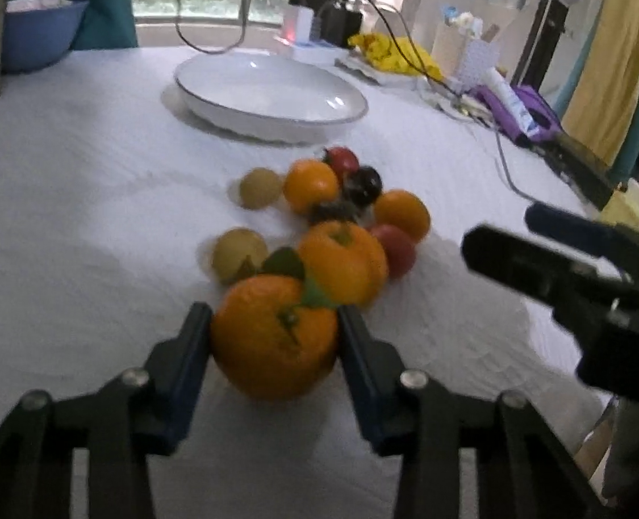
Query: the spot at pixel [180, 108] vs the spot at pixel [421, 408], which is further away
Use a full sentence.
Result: For the spot at pixel [180, 108] versus the spot at pixel [421, 408], the deeper object is the spot at pixel [180, 108].
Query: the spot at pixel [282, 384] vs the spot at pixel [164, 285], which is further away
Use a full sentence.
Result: For the spot at pixel [282, 384] versus the spot at pixel [164, 285], the deeper object is the spot at pixel [164, 285].
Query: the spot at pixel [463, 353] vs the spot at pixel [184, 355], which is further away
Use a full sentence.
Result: For the spot at pixel [463, 353] versus the spot at pixel [184, 355], the deeper object is the spot at pixel [463, 353].
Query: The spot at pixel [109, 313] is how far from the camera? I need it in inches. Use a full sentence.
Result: The estimated depth of the spot at pixel [109, 313] from the camera is 5.0 inches.
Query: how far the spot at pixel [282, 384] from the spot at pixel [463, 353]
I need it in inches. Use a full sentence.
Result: The distance of the spot at pixel [282, 384] from the spot at pixel [463, 353] is about 4.4 inches.
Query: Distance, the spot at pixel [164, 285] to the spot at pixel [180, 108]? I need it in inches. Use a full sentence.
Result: From the spot at pixel [164, 285] to the spot at pixel [180, 108] it is 7.6 inches.
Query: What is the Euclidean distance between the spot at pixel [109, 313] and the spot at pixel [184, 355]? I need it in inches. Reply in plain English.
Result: Straight-line distance, the spot at pixel [109, 313] to the spot at pixel [184, 355]: 2.5 inches.
